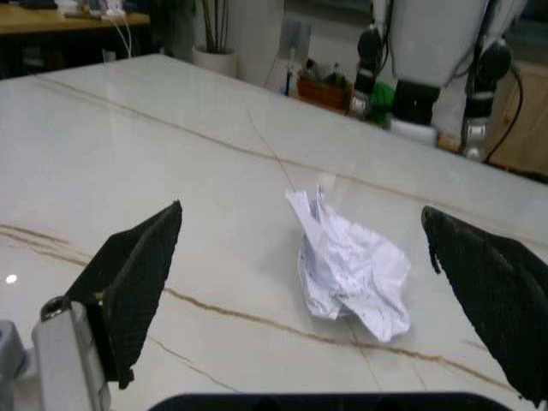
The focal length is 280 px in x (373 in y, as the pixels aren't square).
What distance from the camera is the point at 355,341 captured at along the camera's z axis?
10.36 inches

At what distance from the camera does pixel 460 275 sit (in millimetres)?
96

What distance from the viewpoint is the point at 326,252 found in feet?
0.909

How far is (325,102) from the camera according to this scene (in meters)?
1.978

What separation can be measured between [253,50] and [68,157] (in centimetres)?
225.7

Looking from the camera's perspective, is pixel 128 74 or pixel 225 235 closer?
pixel 225 235

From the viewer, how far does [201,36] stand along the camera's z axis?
267.3 cm

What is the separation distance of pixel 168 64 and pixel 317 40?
1.584m

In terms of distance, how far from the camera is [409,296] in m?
0.309

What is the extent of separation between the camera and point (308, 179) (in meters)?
0.465

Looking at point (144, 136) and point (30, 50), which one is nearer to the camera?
point (144, 136)

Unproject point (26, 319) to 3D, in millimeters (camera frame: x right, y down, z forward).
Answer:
(-218, 77, 244)

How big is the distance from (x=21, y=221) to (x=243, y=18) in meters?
2.435

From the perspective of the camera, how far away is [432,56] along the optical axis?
0.630m

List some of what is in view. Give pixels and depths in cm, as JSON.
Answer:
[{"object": "crumpled white tissue", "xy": [350, 266], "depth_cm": 28.6}]

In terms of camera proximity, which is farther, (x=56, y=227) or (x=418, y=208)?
(x=418, y=208)

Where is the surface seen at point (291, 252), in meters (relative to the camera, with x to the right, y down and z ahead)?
(0.025, 0.044, 0.341)

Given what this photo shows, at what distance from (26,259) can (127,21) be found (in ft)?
5.189
